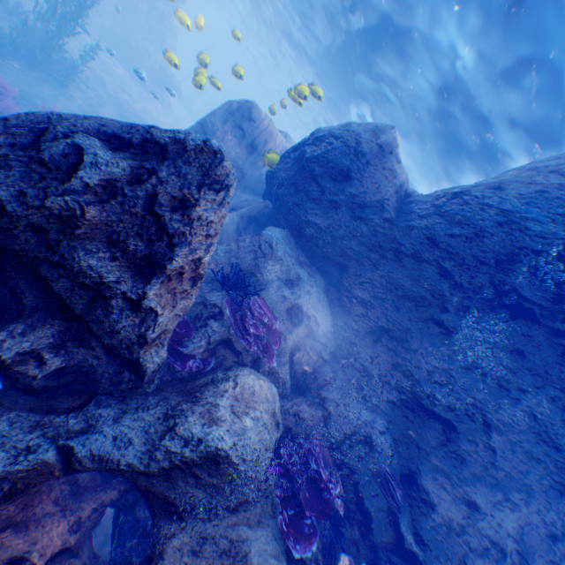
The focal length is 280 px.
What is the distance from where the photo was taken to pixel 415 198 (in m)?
6.93

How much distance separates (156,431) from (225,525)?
166cm

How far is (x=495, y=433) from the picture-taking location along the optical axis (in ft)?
18.0

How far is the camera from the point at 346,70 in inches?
707

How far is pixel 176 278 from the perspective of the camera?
3.50 meters

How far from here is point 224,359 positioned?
547 cm

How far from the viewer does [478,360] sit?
571 centimetres

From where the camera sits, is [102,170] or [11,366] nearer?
[102,170]

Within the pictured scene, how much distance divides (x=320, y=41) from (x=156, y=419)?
77.6 ft

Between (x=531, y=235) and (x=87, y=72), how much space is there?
24617mm

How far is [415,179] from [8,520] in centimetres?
2272

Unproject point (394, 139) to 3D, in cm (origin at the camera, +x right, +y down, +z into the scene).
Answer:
(277, -356, 700)

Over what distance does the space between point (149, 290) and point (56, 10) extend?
18028mm

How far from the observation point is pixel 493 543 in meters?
4.89

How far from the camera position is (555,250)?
16.7ft

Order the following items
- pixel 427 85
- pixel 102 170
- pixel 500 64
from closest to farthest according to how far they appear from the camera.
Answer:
1. pixel 102 170
2. pixel 500 64
3. pixel 427 85

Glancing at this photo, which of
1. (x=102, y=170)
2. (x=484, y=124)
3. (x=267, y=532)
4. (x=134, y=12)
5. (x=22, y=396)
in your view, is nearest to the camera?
(x=102, y=170)

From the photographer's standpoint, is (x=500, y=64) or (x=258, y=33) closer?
(x=500, y=64)

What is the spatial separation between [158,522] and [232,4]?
153ft

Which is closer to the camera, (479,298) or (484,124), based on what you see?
(479,298)

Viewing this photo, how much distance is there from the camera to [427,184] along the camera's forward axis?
18.4 m

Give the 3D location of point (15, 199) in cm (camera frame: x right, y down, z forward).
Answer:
(-230, -72, 244)

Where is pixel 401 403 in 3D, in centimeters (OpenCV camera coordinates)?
(251, 256, 596)
